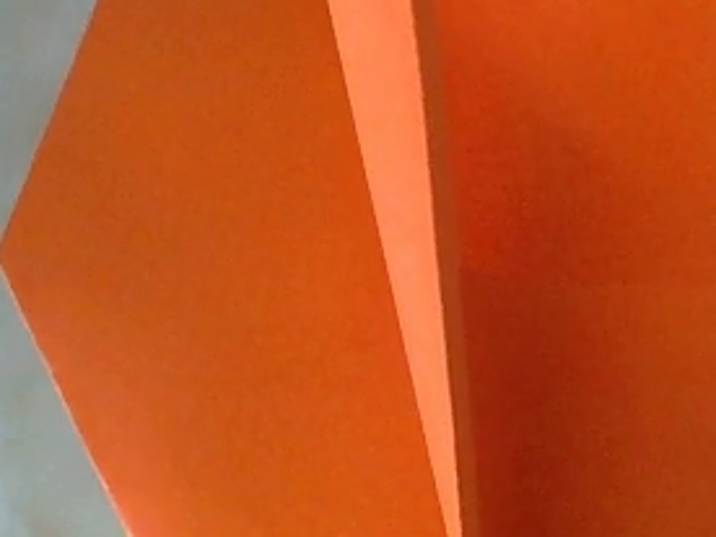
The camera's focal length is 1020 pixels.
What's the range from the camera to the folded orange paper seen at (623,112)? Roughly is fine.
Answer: The z-distance from the camera to the folded orange paper seen at (623,112) is 0.11 m.
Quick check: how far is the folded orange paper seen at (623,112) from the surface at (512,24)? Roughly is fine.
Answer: The actual distance between the folded orange paper seen at (623,112) and the surface at (512,24) is close to 0.02 m.
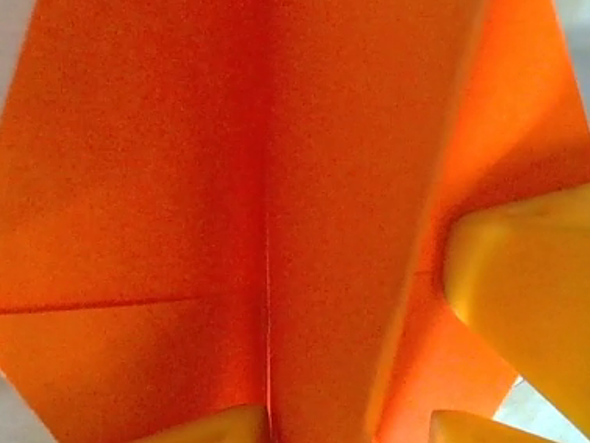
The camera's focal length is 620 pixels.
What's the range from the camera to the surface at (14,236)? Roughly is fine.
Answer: The z-distance from the camera to the surface at (14,236) is 0.08 m.
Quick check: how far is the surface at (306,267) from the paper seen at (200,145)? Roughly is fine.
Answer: The actual distance between the surface at (306,267) and the paper seen at (200,145) is close to 0.02 m.
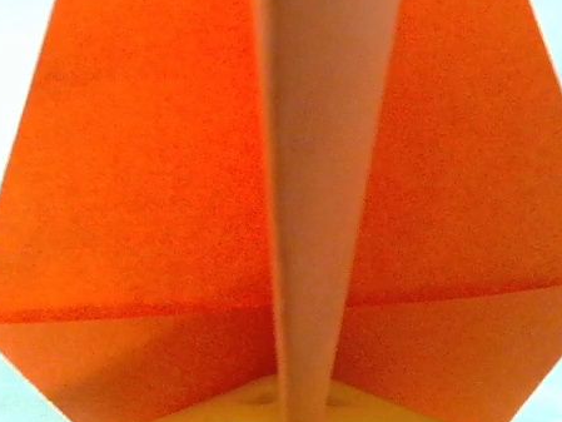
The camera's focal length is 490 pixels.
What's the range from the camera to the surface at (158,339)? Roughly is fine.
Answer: The z-distance from the camera to the surface at (158,339) is 0.08 m.
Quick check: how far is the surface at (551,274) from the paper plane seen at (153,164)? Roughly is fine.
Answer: The actual distance between the surface at (551,274) and the paper plane seen at (153,164) is close to 0.07 m.
